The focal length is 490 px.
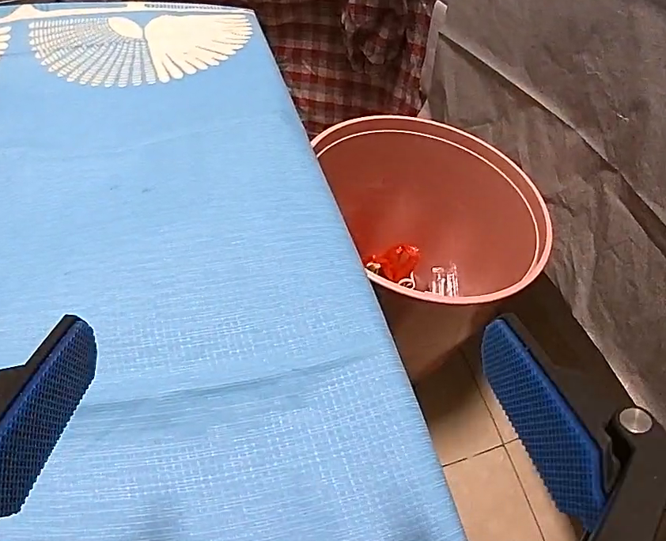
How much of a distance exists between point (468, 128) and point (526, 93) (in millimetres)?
109

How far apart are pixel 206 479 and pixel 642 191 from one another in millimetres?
380

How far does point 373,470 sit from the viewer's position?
221 mm

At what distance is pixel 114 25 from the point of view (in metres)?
0.47

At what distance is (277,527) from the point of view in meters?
0.20

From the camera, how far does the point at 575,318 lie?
43.8cm

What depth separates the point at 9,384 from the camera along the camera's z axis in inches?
3.05

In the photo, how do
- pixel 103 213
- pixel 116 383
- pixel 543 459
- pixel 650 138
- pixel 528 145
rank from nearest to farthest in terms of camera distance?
pixel 543 459 → pixel 116 383 → pixel 103 213 → pixel 650 138 → pixel 528 145

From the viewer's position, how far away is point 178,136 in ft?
1.20

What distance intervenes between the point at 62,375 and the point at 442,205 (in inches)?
20.56

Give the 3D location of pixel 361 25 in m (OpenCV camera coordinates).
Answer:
(0.048, -0.359, 0.657)

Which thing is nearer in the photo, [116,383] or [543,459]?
[543,459]

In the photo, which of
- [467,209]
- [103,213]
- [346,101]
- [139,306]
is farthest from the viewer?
[346,101]

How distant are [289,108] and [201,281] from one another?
202 mm

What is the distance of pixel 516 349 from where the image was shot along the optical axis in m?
0.10

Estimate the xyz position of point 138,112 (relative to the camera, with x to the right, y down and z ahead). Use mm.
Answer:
(-171, -135, 387)

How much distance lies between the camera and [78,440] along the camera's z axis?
20.6 centimetres

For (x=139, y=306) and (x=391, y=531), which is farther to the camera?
(x=139, y=306)

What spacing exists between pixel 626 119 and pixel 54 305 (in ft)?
1.47

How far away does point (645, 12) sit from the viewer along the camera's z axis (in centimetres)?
29.6

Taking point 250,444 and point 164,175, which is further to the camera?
point 164,175

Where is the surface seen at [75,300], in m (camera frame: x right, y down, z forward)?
(-0.147, 0.023, 0.253)

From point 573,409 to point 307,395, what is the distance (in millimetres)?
175
